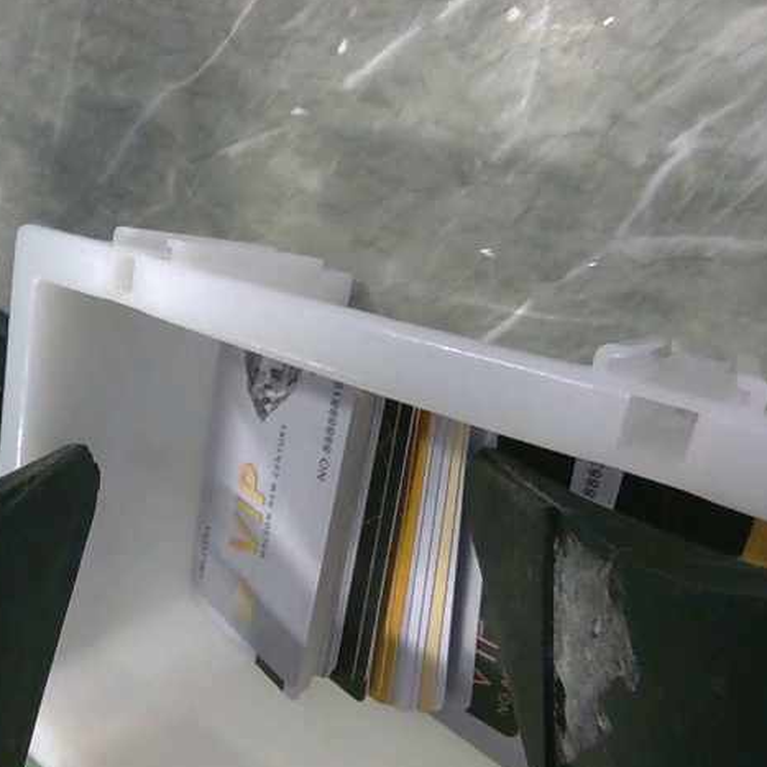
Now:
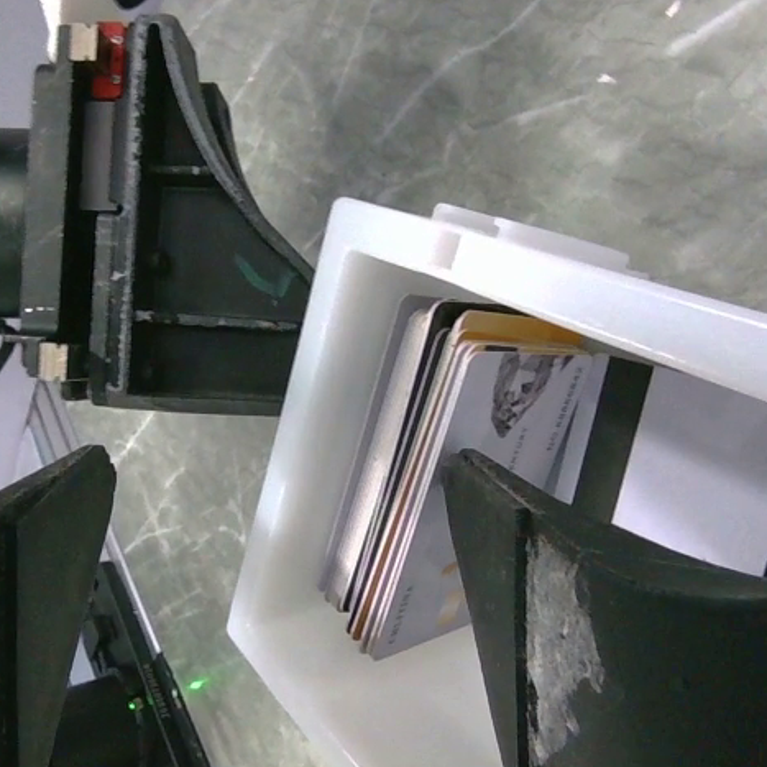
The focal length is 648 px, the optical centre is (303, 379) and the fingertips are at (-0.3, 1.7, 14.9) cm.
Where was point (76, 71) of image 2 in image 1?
out of view
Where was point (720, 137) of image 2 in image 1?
[397, 162]
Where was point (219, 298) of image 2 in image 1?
out of view
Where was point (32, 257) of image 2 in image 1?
out of view
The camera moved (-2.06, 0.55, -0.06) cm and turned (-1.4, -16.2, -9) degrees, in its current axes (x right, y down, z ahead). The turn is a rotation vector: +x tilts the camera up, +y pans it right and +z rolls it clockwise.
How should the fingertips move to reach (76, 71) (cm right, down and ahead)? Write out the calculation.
Same point in image 1: out of view, so can't triangulate
Estimated depth ≈ 15.8 cm
Right of the camera = (x - centre x) · depth / focal length = (76 - 303) · 15.8 / 648 = -5.5 cm
Down from the camera = (y - centre y) · depth / focal length = (71 - 379) · 15.8 / 648 = -7.5 cm
Offset = (right, down, depth) - fingertips = (-5.5, -7.5, 15.8) - (-0.3, 1.7, 14.9) = (-5.2, -9.2, 0.9) cm
Between the fingers? no
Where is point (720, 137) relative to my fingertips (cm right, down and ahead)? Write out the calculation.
Same point in image 1: (397, 162)
Lens distortion: small
With the camera's turn undone = (397, 162) rotated by (1.4, 16.2, 9) degrees = (638, 157)
Disparity in x = 638 - 720 = -82 px
Pixels from centre = 638 - 303 = 335 px
Depth = (focal length · move right - pixels from centre · move ahead) / disparity = (648 · (-2.06) - 335 · (-0.06)) / (-82) = (-1334.88 - (-20.1)) / (-82) = -1314.78 / (-82) = 16.0 cm
Right of the camera ≈ 10.4 cm
Down from the camera ≈ -6.1 cm
Offset = (right, down, depth) - fingertips = (10.4, -6.1, 16.0) - (-0.3, 1.7, 14.9) = (10.7, -7.8, 1.1) cm
Between the fingers? no
